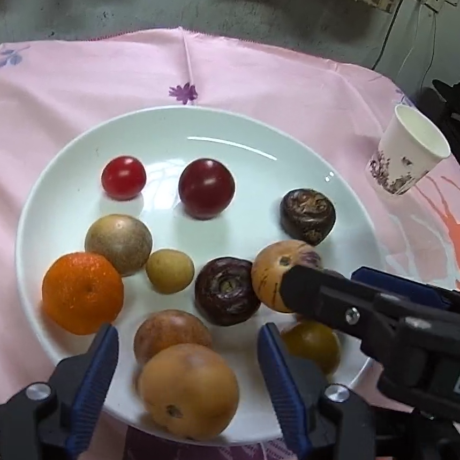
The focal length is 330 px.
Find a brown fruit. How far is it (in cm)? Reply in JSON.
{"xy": [164, 329], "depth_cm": 16.3}
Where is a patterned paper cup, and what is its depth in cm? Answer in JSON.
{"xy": [414, 145], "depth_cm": 23.8}
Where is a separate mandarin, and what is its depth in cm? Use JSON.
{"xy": [83, 288], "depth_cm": 16.1}
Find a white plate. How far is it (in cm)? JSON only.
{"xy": [268, 162], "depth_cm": 27.5}
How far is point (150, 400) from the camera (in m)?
0.128
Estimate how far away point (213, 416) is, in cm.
12.0
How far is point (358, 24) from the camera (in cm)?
74.4
